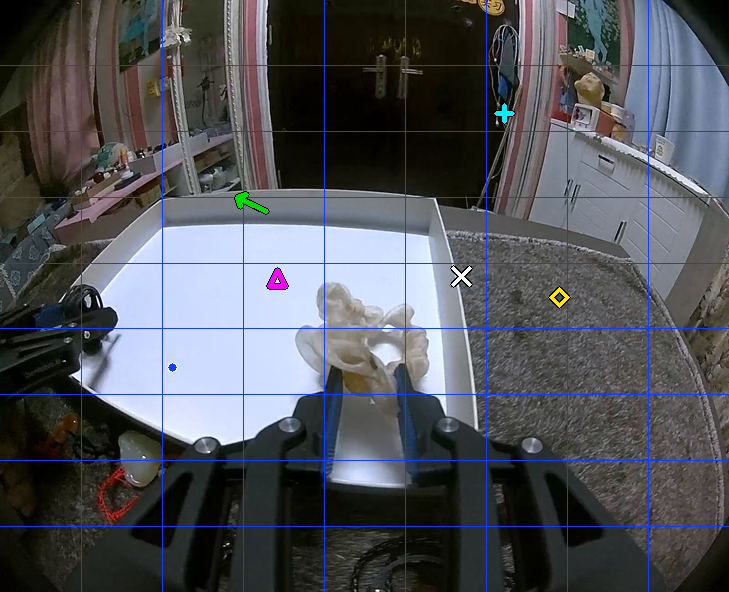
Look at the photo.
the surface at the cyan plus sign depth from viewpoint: 122.3 centimetres
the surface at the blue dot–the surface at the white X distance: 22.8 centimetres
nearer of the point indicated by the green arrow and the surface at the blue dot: the surface at the blue dot
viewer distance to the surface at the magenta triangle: 21.2 centimetres
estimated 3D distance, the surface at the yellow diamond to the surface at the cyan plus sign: 161.7 centimetres
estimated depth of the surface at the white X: 22.3 centimetres
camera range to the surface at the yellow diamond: 20.9 centimetres
